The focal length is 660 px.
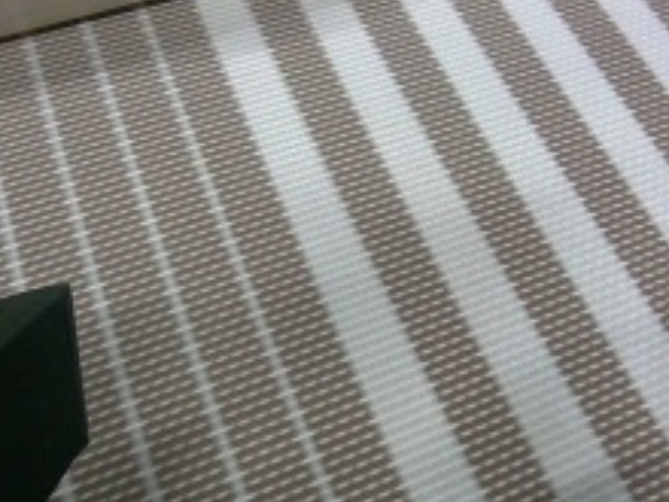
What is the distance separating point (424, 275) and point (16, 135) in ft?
0.287

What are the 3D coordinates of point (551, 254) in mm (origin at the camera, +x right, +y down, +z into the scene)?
(42, 1, 128)

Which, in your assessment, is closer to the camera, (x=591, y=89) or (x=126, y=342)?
(x=126, y=342)

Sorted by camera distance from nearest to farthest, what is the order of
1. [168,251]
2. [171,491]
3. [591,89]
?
[171,491] → [168,251] → [591,89]

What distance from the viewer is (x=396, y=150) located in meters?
0.138

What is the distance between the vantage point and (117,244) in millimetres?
125

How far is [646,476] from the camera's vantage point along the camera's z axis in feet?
0.353

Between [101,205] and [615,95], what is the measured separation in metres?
0.112

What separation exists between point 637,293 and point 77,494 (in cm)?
10.5

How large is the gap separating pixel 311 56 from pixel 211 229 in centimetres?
4.9

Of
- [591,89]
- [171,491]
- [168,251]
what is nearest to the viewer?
[171,491]

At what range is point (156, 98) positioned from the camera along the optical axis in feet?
0.468

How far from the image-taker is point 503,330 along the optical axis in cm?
11.9

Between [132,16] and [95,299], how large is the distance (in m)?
0.071

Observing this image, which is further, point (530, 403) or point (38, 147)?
point (38, 147)

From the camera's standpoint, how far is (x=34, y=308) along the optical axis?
0.076 metres

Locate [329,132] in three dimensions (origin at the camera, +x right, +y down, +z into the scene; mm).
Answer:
(-1, -25, 140)

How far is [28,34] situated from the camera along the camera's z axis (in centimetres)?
15.0

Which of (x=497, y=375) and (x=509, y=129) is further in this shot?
(x=509, y=129)

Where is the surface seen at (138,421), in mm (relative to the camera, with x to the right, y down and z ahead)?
(-33, 29, 109)

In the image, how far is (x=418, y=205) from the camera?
0.132 metres

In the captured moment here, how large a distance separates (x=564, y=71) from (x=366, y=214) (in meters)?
0.060

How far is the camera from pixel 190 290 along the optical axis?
12.1 centimetres
